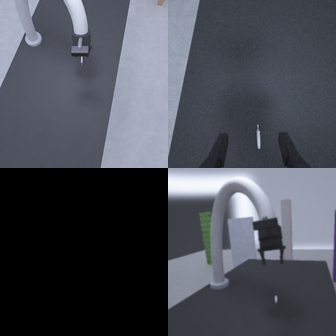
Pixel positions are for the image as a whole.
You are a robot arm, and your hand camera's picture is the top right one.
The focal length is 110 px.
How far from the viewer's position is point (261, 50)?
10.42 inches

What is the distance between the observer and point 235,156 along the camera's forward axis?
0.859ft

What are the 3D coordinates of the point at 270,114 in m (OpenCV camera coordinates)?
(0.041, 0.067, 0.259)

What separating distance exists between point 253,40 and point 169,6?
1275 mm

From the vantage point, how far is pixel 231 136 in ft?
0.866

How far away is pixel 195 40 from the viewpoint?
278mm

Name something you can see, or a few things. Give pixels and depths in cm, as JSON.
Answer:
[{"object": "plug", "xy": [258, 137], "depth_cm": 25.2}]

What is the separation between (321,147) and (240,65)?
0.827ft

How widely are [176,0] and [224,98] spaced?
51.15 inches

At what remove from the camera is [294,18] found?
0.261 metres

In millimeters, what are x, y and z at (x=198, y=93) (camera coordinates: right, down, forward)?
(-127, 22, 273)

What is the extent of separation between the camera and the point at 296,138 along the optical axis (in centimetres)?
25.3

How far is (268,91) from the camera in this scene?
0.855ft

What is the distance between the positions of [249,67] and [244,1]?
15.5cm

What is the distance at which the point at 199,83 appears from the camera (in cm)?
27.4
